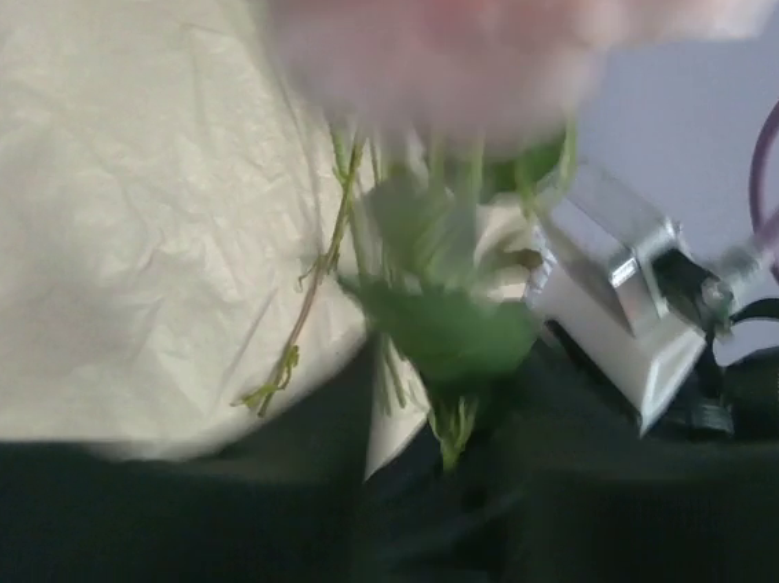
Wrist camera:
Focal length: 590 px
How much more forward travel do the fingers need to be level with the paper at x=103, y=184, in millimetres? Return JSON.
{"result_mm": 194}

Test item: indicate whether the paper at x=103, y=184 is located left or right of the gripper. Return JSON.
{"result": "left"}

